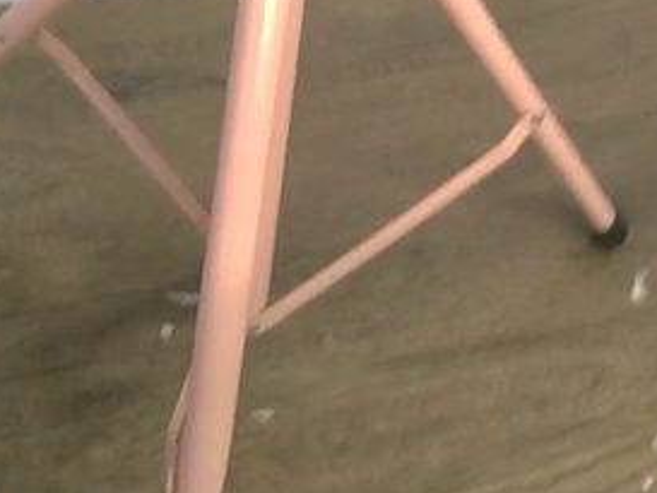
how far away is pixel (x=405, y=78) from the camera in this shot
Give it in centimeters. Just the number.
57.2

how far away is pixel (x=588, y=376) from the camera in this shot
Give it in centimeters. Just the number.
45.4

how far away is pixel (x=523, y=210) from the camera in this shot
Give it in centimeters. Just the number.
51.6

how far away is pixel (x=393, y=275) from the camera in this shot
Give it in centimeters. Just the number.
47.8

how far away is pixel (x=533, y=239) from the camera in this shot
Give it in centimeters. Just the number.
50.4

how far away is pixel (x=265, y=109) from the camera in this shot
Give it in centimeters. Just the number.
23.9

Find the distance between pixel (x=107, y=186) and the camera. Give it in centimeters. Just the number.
49.4

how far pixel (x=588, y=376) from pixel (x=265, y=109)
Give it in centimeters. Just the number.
27.5

